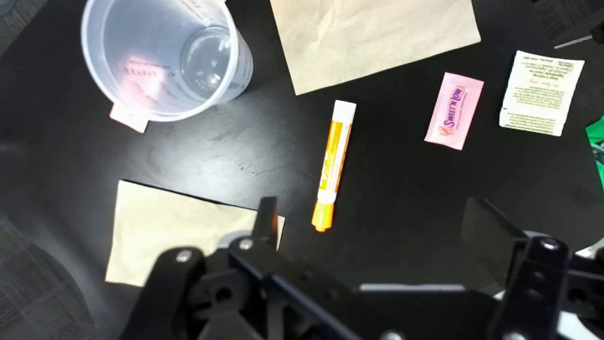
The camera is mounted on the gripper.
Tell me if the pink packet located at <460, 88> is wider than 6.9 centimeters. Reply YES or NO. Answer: NO.
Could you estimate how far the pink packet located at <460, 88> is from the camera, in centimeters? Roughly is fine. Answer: That's 30 centimeters.
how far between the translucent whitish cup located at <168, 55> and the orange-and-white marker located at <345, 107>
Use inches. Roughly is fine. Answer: Straight line: 6 inches.
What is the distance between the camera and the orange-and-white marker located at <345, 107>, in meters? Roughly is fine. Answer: 0.31 meters, roughly.
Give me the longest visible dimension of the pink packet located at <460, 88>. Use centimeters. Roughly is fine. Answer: It's 6 centimeters long.
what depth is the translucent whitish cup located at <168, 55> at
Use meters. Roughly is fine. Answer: About 0.29 meters from the camera.
